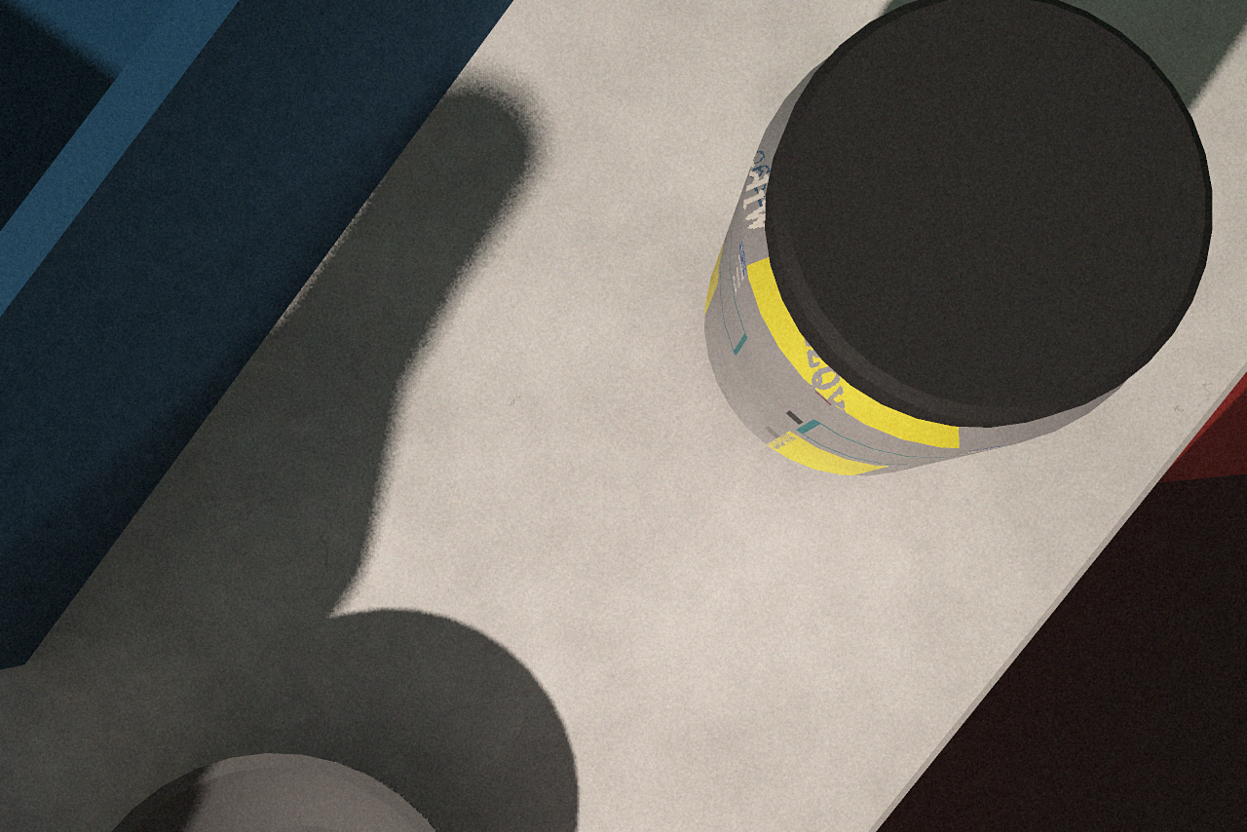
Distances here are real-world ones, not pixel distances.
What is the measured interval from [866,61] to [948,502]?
148mm

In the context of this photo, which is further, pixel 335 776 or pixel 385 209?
pixel 385 209

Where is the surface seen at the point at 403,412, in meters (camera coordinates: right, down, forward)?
(-0.053, -0.001, 0.332)

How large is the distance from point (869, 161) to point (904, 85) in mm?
13

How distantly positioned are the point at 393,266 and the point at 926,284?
0.540 feet

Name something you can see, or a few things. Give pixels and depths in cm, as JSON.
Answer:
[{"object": "jar", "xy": [957, 237], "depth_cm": 20.7}]

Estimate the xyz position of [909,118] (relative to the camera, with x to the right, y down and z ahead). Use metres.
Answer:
(0.043, -0.045, 0.209)

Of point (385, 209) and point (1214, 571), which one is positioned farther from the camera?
point (1214, 571)

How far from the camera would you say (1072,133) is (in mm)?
209

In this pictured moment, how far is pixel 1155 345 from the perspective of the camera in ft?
0.679

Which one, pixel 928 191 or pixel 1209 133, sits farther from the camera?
pixel 1209 133

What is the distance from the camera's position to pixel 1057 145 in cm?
20.9

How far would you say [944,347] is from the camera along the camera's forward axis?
206 millimetres

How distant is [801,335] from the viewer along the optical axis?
22.3 centimetres

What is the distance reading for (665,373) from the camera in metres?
0.333

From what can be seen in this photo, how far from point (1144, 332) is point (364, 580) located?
0.193 meters

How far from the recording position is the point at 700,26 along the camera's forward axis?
0.340 m

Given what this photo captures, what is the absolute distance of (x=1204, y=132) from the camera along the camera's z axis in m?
0.339
